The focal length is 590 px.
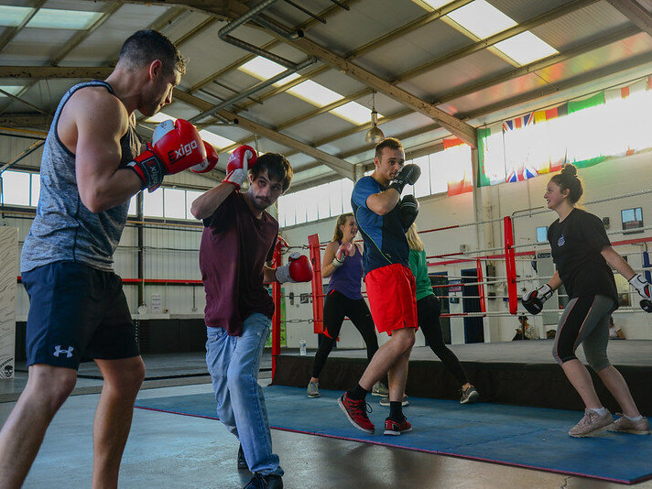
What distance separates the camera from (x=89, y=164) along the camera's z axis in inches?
58.6

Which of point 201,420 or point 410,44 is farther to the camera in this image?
point 410,44

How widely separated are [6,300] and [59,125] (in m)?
7.95

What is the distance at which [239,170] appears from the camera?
2.30m

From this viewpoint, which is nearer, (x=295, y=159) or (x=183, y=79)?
(x=183, y=79)

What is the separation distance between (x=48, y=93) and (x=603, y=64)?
12.5 meters

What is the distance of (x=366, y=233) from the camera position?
3271mm

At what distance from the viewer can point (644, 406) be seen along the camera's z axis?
135 inches

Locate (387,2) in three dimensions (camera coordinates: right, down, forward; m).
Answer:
(1.01, -3.98, 9.71)

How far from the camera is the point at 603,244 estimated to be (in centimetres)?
307

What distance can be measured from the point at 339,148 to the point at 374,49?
456 cm

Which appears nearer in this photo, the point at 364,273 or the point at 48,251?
the point at 48,251

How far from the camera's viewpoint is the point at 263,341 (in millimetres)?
2384

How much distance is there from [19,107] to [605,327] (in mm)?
15793

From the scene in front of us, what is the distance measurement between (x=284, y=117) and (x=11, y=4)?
258 inches

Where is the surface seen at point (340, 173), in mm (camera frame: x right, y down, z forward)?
(379, -1909, 15879)

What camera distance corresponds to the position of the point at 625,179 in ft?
35.1

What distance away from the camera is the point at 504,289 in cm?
1198

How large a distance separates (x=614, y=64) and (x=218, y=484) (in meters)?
10.8

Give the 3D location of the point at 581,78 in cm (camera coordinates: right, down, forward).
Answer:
(471, -308, 1102)

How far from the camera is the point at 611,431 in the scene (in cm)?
309

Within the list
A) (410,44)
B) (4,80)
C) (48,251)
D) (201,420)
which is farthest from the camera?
(4,80)

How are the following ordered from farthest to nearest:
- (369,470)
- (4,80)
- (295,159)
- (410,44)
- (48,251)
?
1. (295,159)
2. (4,80)
3. (410,44)
4. (369,470)
5. (48,251)
